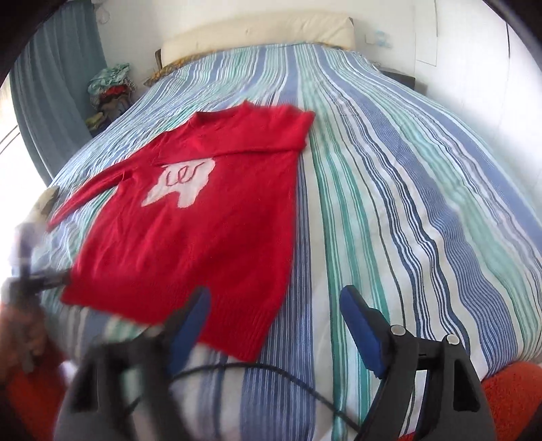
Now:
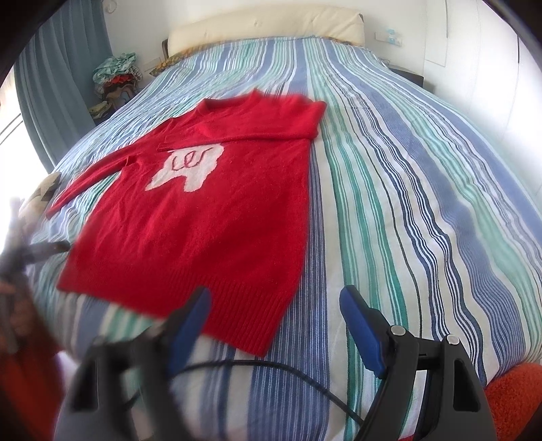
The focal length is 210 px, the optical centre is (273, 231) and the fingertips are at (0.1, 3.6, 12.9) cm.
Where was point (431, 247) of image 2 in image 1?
[417, 253]
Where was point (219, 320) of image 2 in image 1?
[212, 329]
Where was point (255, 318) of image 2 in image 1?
[245, 327]
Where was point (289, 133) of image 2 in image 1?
[277, 145]
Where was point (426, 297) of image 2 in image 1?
[410, 303]
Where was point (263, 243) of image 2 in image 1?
[252, 256]
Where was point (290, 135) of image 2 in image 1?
[279, 147]
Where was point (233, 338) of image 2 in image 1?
[225, 346]
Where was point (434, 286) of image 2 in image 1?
[419, 292]
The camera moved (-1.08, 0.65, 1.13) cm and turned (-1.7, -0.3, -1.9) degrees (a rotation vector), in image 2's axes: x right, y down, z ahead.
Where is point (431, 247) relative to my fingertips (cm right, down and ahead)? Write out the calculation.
Same point in image 1: (417, 253)
Lens distortion: too large to triangulate
Estimated depth ≈ 16.5 cm
Right of the camera ≈ 15.8 cm
Down from the camera ≈ 1.6 cm
From the fingertips = (right, down, depth) − fingertips = (15.8, 1.6, 16.5) − (0.1, 3.6, 12.9) = (15.7, -2.0, 3.6) cm
Would closing now pinch that exact spot? no
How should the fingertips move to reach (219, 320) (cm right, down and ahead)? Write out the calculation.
Same point in image 1: (212, 329)
Lens distortion: too large to triangulate
Estimated depth ≈ 14.9 cm
Right of the camera ≈ -4.2 cm
Down from the camera ≈ 6.9 cm
From the fingertips = (right, down, depth) − fingertips = (-4.2, 6.9, 14.9) − (0.1, 3.6, 12.9) = (-4.3, 3.3, 2.0) cm
Would closing now pinch that exact spot? no
